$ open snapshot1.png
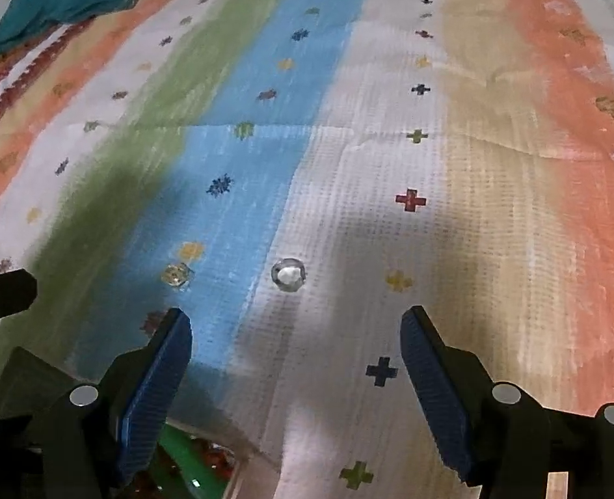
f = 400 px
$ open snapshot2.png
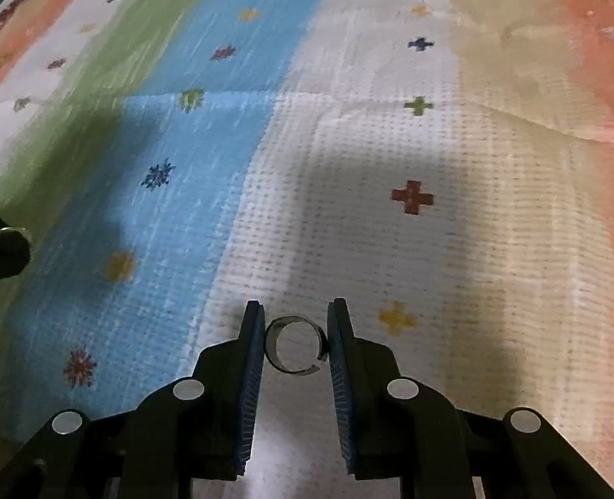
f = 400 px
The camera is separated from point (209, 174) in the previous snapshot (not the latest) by 30.9 centimetres.
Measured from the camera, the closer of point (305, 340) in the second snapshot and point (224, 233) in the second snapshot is point (305, 340) in the second snapshot.
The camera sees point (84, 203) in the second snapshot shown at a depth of 21.8 centimetres.
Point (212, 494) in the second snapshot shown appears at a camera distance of 14.0 centimetres.
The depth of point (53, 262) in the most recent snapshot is 20.0 centimetres.
